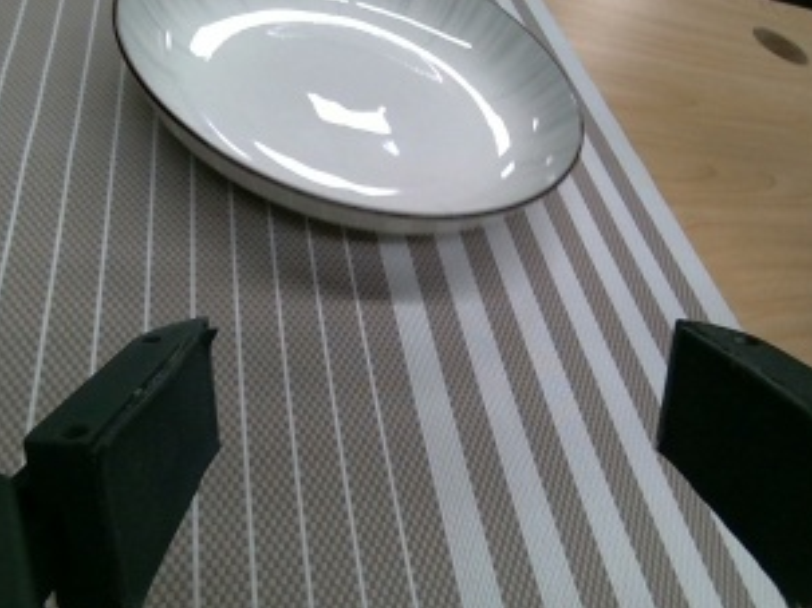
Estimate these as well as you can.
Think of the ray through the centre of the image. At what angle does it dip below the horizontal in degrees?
Approx. 50 degrees

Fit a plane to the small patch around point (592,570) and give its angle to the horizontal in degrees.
Approx. 0 degrees

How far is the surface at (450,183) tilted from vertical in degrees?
Approx. 88 degrees

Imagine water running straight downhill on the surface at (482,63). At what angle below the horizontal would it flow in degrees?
Approx. 40 degrees

